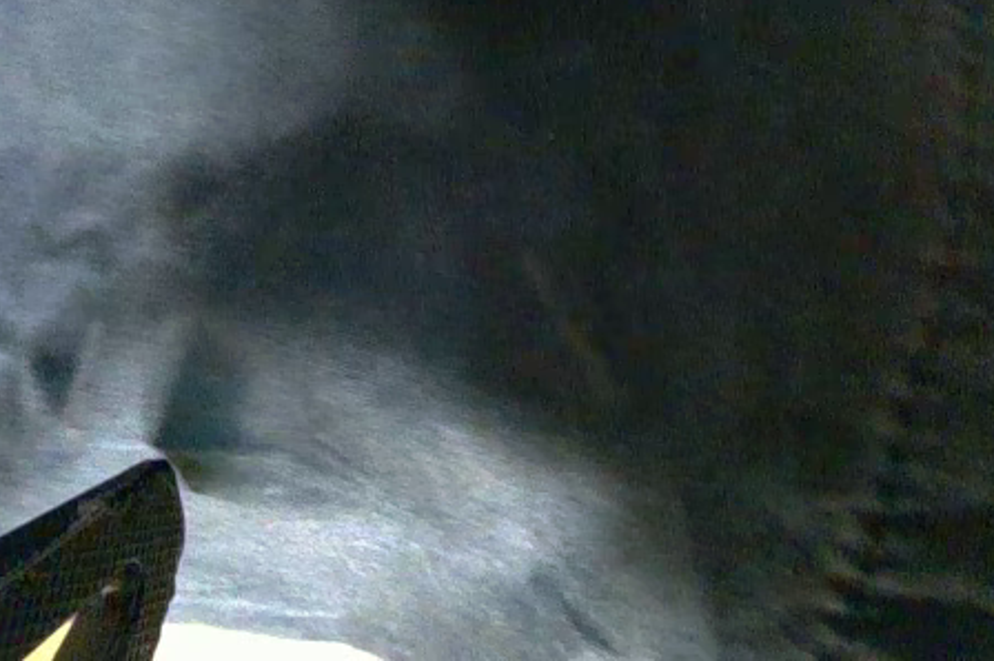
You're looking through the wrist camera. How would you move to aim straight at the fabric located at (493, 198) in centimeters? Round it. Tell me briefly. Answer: I'd say 0 centimeters to the left and 4 centimeters up.
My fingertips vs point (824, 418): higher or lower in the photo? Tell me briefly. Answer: In the photo, the fingertips appear lower than point (824, 418).
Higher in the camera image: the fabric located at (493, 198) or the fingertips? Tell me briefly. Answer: In the camera image, the fabric located at (493, 198) appears higher than the fingertips.
